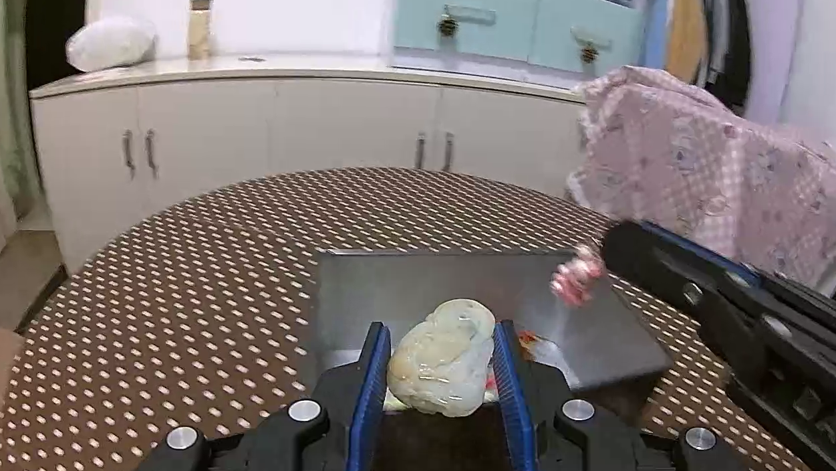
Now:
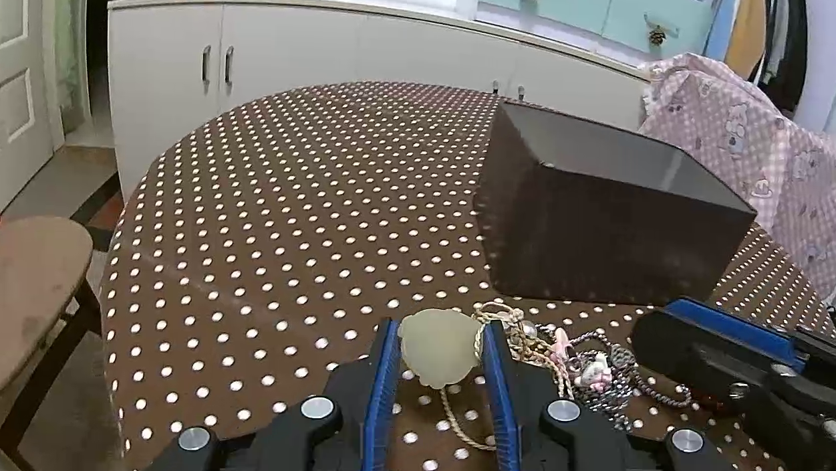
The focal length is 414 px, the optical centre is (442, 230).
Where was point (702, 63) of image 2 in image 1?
[640, 74]
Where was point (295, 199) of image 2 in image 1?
[138, 384]
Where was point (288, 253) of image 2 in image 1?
[126, 460]
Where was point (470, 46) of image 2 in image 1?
[389, 97]
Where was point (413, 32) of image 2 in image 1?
[327, 91]
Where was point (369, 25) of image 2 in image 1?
[281, 89]
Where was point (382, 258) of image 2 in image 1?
hidden
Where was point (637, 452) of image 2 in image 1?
on the gripper
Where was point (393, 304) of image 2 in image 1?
out of view
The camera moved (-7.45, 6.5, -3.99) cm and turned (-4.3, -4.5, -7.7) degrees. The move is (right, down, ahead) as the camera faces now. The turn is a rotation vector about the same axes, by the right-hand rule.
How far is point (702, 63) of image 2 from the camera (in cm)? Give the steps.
Same point in image 1: (640, 74)
Lens distortion: too large to triangulate
Estimated depth ≈ 95.3 cm
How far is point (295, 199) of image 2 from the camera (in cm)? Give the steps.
Same point in image 1: (138, 384)
Lens distortion: too large to triangulate
Estimated depth ≈ 22.2 cm
